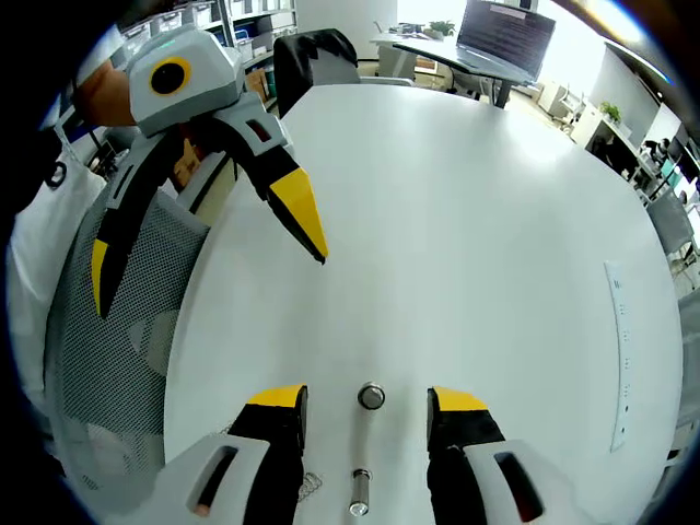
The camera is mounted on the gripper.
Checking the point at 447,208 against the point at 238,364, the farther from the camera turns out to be the point at 447,208.
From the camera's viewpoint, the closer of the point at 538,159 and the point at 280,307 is the point at 280,307.
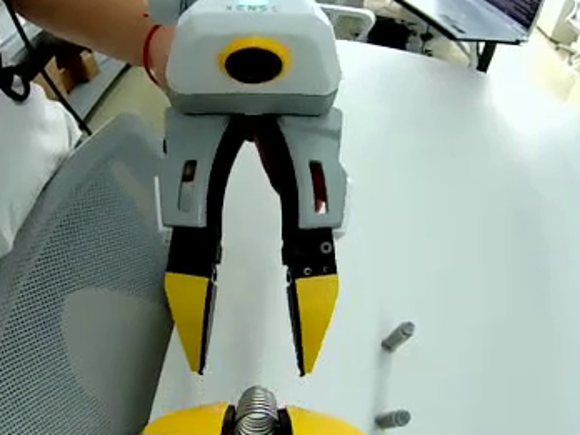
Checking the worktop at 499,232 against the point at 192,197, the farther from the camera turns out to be the worktop at 499,232.
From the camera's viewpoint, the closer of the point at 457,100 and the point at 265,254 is the point at 265,254.
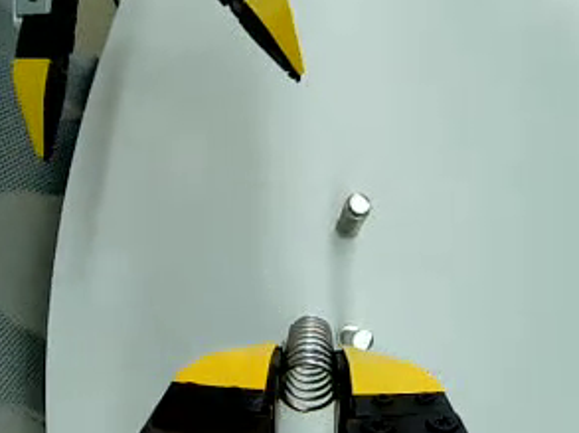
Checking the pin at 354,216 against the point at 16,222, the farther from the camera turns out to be the point at 16,222.
